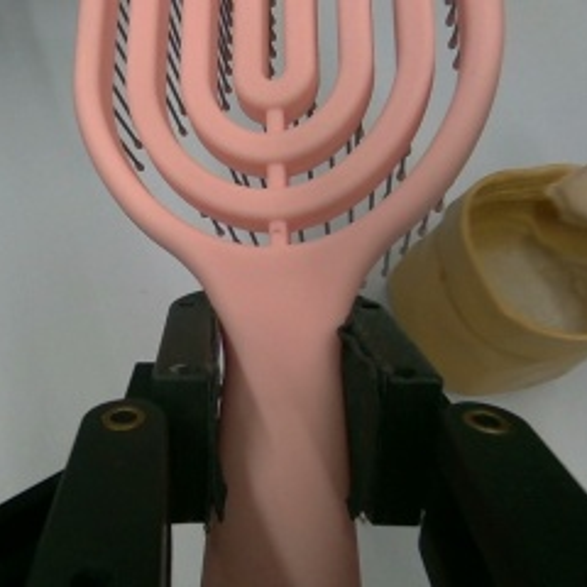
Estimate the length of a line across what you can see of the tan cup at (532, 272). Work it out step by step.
Real size ≈ 6.9 cm
Edges: (487, 180), (578, 364)
Size in the image = √((578 − 487)² + (364 − 180)²) = 205 px
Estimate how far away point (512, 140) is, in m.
0.284
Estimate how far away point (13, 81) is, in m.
0.276
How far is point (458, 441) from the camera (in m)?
0.060
